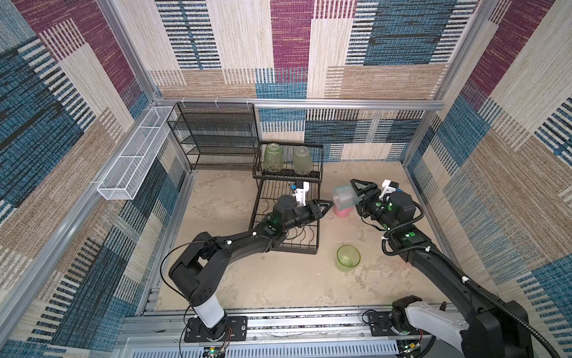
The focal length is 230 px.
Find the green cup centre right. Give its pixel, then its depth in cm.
(348, 257), 89.5 cm
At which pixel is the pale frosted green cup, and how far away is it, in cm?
(302, 154), 85.6 cm
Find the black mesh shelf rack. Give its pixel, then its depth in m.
(214, 135), 1.128 m
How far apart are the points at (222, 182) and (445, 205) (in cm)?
104.1
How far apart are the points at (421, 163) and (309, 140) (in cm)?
57.5
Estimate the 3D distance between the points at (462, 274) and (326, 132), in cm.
81.7
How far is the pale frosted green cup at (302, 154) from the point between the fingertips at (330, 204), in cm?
21.4
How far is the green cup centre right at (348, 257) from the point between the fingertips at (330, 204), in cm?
25.1
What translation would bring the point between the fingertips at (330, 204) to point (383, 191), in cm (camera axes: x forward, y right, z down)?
-8.3, 15.4, -4.7
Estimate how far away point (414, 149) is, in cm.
118.9
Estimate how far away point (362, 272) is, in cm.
86.7
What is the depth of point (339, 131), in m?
1.132
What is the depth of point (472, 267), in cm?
82.9
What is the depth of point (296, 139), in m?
1.164
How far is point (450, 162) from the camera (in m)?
0.931
